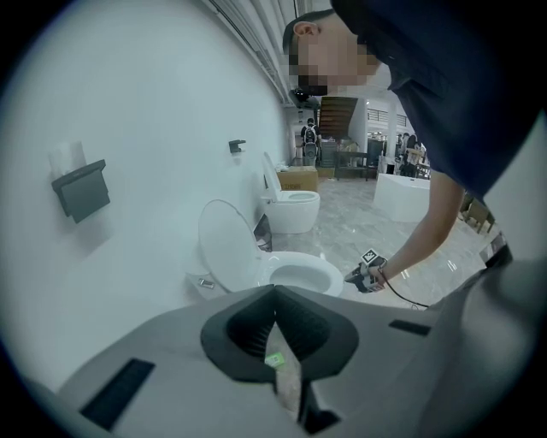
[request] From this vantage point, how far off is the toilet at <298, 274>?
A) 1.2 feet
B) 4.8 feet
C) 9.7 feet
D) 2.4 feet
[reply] D
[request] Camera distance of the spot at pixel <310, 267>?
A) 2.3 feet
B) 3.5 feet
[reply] A
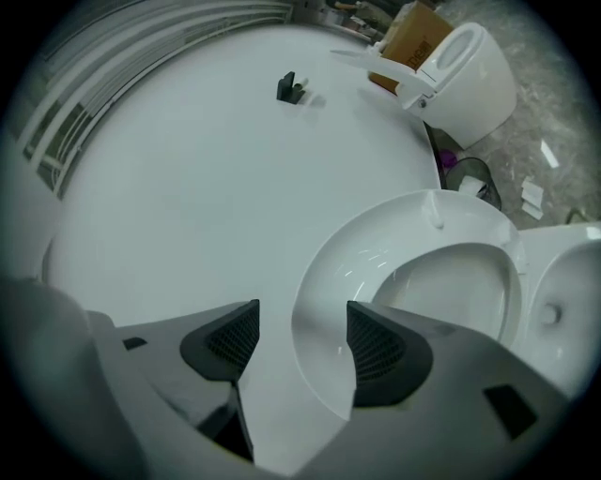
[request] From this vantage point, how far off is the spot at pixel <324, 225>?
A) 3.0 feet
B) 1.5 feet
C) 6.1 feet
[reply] B
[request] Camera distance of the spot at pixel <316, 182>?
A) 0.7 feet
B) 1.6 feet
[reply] B
